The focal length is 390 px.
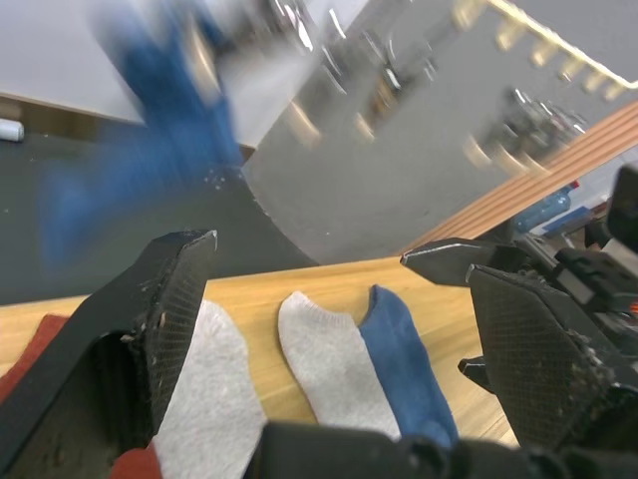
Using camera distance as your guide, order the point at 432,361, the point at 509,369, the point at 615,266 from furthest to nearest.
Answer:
the point at 432,361, the point at 615,266, the point at 509,369

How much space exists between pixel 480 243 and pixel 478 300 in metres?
0.115

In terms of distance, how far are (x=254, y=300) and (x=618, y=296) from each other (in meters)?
0.251

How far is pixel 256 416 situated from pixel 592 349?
23.0 cm

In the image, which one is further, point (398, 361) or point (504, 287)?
point (398, 361)

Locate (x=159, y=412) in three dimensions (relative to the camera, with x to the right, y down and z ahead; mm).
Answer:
(-28, 31, 69)

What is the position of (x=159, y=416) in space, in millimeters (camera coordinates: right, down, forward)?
(-28, 32, 70)

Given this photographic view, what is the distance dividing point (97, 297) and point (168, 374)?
1.9 cm

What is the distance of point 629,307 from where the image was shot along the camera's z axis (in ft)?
0.569

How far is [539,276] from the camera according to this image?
204 millimetres

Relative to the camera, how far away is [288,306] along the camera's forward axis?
1.146ft

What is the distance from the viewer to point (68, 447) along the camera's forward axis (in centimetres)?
5.7

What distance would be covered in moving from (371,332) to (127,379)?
0.357 metres

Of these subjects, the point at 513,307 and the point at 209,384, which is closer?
the point at 513,307

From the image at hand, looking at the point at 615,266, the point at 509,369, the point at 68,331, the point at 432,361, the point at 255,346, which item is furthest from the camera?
the point at 432,361

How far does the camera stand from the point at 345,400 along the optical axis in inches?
12.93

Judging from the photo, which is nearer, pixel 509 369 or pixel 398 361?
pixel 509 369

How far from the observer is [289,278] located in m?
0.382

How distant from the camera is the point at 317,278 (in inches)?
15.93

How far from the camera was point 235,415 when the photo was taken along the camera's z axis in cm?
25.1

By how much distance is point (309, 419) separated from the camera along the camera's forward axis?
0.301 metres

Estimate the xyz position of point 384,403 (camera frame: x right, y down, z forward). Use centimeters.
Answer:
(6.1, 15.1, 35.7)
